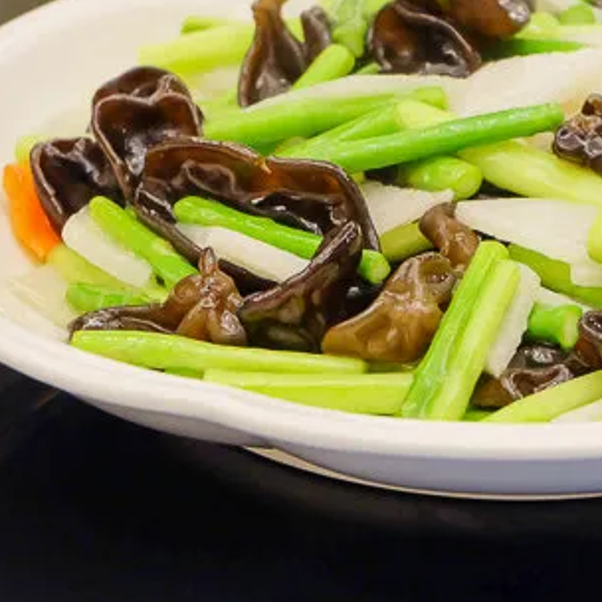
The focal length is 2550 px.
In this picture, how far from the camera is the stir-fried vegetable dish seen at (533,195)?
21.9 inches
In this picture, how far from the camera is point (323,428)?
18.6 inches
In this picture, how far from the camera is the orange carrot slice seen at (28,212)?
22.8 inches
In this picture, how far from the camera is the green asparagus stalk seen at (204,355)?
20.1 inches
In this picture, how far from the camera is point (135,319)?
20.9 inches
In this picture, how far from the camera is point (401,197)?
21.9 inches
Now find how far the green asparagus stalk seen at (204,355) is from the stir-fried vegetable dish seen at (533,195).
3.4 inches
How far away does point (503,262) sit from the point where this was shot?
20.7 inches
